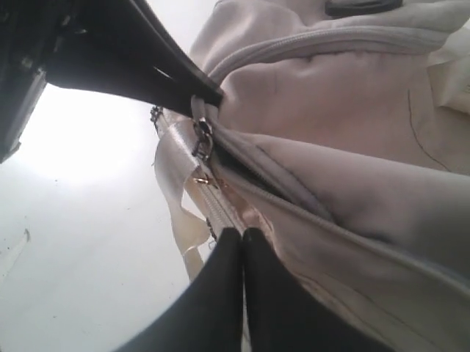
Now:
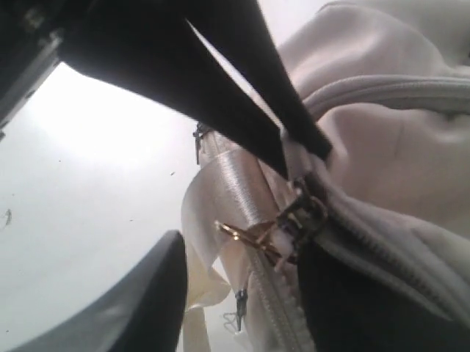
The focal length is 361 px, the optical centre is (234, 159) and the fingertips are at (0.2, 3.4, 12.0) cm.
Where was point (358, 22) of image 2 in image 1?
[239, 10]
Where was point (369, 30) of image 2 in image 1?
[247, 13]
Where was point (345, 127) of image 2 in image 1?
[238, 83]
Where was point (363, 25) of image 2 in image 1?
[242, 11]
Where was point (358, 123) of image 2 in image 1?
[247, 78]
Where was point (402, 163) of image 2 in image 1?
[281, 98]
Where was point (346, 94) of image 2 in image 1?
[237, 61]
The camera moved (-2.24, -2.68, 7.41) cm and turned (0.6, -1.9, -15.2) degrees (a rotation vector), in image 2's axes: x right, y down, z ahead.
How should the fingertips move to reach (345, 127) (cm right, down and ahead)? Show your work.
Match in image 1: (238, 83)
Lens distortion: small
With the camera's turn undone = (238, 83) rotated by (-0.6, 1.9, 15.2) degrees = (269, 92)
Disparity in x = 269 - 345 = -76 px
Pixels from centre = 269 - 234 = 35 px
Depth = (focal length · move right - pixels from centre · move ahead) / disparity = (361 · (-2.24) - 35 · 7.41) / (-76) = (-808.64 - 259.35) / (-76) = -1067.99 / (-76) = 14.1 cm
Right of the camera = (x - centre x) · depth / focal length = (345 - 234) · 14.1 / 361 = 4.3 cm
Down from the camera = (y - centre y) · depth / focal length = (127 - 159) · 14.1 / 361 = -1.2 cm
Offset = (right, down, depth) - fingertips = (4.3, -1.2, 14.1) - (0.2, 3.4, 12.0) = (4.1, -4.6, 2.1) cm
If I closed now, would that point be between the fingertips? no
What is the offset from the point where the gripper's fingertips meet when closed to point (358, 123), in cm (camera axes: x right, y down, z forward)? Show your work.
Match in image 1: (247, 78)
Lens distortion: small
With the camera's turn undone = (247, 78) rotated by (-0.6, 1.9, 15.2) degrees = (279, 90)
Disparity in x = 279 - 358 = -79 px
Pixels from centre = 279 - 234 = 45 px
Depth = (focal length · move right - pixels from centre · move ahead) / disparity = (361 · (-2.24) - 45 · 7.41) / (-79) = (-808.64 - 333.45) / (-79) = -1142.09 / (-79) = 14.5 cm
Right of the camera = (x - centre x) · depth / focal length = (358 - 234) · 14.5 / 361 = 5.0 cm
Down from the camera = (y - centre y) · depth / focal length = (123 - 159) · 14.5 / 361 = -1.4 cm
Offset = (right, down, depth) - fingertips = (5.0, -1.4, 14.5) - (0.2, 3.4, 12.0) = (4.8, -4.8, 2.5) cm
If I closed now, would that point be between the fingertips? no
